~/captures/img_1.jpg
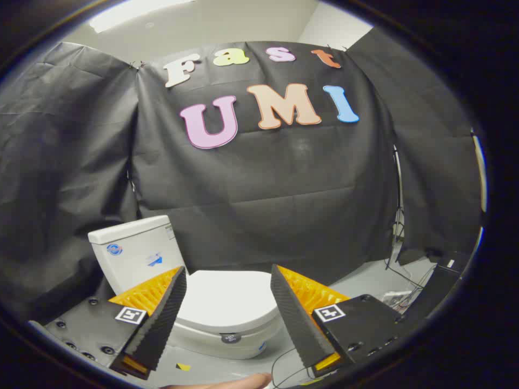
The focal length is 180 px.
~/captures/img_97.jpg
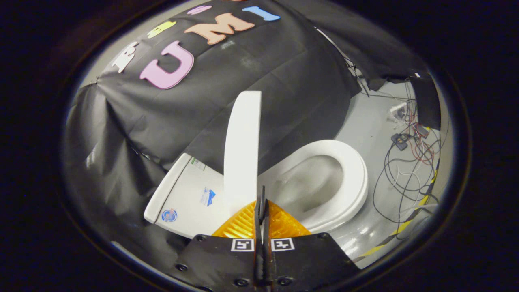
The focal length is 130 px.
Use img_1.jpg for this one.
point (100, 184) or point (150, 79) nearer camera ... point (100, 184)
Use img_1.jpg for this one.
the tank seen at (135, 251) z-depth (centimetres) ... 46
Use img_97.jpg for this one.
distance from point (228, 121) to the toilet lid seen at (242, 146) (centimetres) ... 55
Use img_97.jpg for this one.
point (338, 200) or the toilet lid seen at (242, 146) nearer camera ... toilet lid seen at (242, 146)
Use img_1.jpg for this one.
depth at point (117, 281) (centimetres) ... 34
